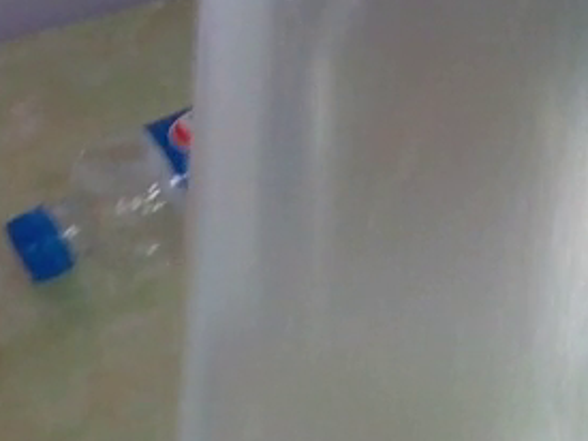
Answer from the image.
### From the camera's point of view, is the spot at (5,39) or the spot at (22,236) farther away?
The spot at (5,39), by depth.

### Tell me how far into the scene the spot at (35,339) sits, measured from the camera. (in m)
Looks like 0.380 m.

### From this vantage point, how far off is the spot at (120,146)? (in m)
Somewhere near 0.390 m.

### distance camera the spot at (159,439)
(in m)
The depth is 0.346 m.

### Is the spot at (120,189) out past 0.5 m from the camera?
No

